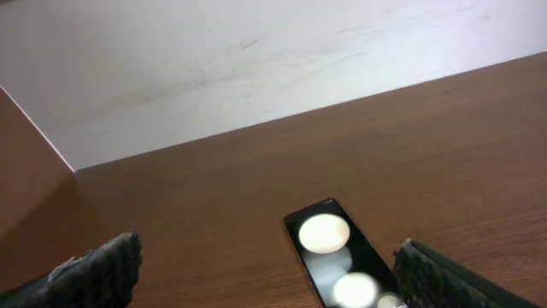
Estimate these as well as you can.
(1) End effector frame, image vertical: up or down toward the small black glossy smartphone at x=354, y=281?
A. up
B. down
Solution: B
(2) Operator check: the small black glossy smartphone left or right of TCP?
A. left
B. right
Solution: B
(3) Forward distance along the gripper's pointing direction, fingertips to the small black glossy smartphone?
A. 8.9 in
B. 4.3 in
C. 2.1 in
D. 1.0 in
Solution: B
